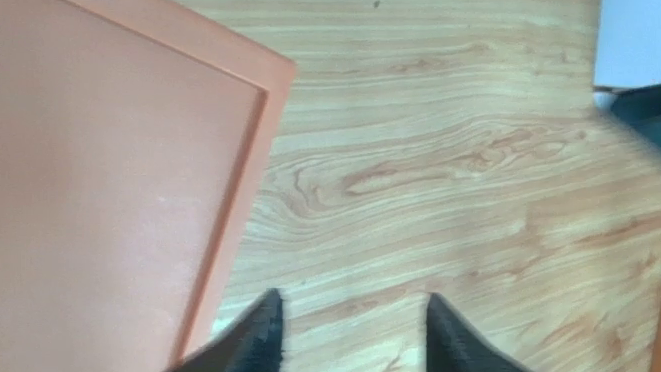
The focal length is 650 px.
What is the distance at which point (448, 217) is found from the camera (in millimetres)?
533

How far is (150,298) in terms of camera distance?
0.23 m

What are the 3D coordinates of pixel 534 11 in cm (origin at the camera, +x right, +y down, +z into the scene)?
(17.3, -14.7, 55.1)

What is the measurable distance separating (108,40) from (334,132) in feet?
0.82

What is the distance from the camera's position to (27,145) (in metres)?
0.20

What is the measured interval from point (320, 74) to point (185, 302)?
0.23m

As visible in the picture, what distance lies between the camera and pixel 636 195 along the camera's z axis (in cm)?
70.4

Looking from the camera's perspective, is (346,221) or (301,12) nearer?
(301,12)

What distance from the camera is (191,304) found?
9.47 inches

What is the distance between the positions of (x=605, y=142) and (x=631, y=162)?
6.1 cm

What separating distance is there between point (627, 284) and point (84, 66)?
2.261 feet

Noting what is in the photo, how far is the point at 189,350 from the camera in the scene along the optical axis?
243 mm

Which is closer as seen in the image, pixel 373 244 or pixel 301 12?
pixel 301 12

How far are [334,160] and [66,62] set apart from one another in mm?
265

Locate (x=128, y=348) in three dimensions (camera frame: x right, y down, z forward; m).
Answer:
(-0.071, 0.058, 0.229)

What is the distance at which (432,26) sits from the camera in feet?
1.59

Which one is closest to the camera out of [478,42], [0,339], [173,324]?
[0,339]

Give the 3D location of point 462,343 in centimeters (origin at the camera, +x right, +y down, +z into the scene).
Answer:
(2.2, 2.7, 10.8)

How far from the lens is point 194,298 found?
241 mm

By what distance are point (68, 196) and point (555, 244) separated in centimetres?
52.2

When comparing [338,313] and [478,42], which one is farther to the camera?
[478,42]

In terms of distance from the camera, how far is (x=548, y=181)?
604 mm

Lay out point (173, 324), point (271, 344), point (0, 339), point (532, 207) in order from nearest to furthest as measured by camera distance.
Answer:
point (271, 344) < point (0, 339) < point (173, 324) < point (532, 207)
